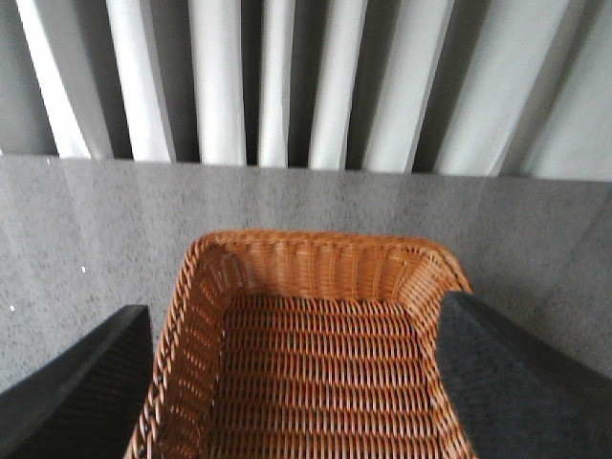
<question>Tell me the distance from the viewpoint to the surface at (395, 103). No need to be exact.</question>
<answer>59 cm</answer>
<question>Could you tell me how far apart the surface at (8, 125) and the surface at (324, 142) really are? No need to be exact.</question>
<answer>40 cm</answer>
<question>What's the z-distance of the surface at (324, 142) from the camera? No need to be exact.</question>
<answer>62 cm</answer>
<question>Relative to the camera, is the surface at (205, 202) nearer than the surface at (103, 376)? Reply YES or NO.</question>
<answer>NO</answer>
<question>Is the surface at (8, 125) located more distant from the camera compared to the surface at (115, 296)? Reply YES or NO.</question>
<answer>YES</answer>
